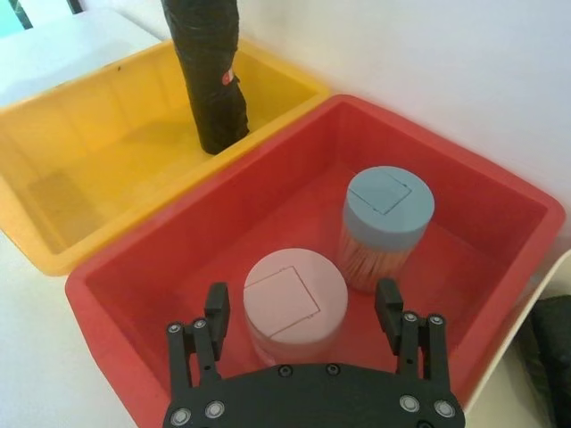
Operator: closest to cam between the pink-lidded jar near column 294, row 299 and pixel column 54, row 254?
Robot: The pink-lidded jar near column 294, row 299
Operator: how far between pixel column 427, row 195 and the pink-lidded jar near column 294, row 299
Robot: 9.6 centimetres
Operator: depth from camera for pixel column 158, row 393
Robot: 15.7 centimetres
